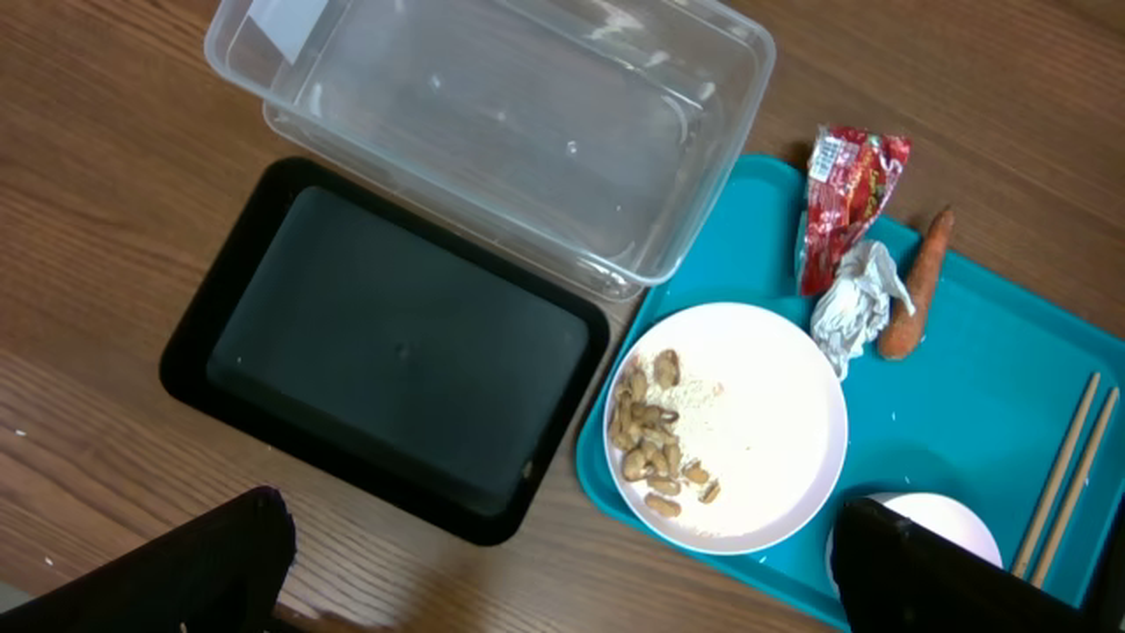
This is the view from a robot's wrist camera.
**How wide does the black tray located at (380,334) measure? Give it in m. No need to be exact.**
0.20

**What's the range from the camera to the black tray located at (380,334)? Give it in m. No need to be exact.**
0.43

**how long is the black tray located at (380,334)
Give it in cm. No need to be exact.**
28

